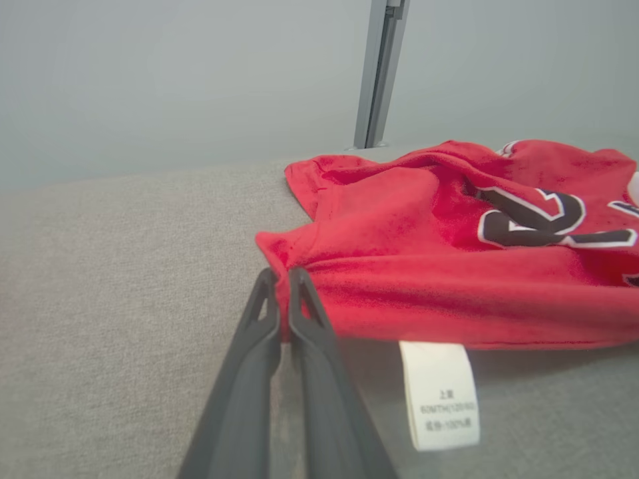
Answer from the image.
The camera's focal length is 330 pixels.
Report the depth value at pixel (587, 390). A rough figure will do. 6 inches
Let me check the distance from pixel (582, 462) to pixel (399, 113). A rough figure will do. 26 inches
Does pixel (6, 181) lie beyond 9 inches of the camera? yes
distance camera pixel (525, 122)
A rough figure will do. 31 inches
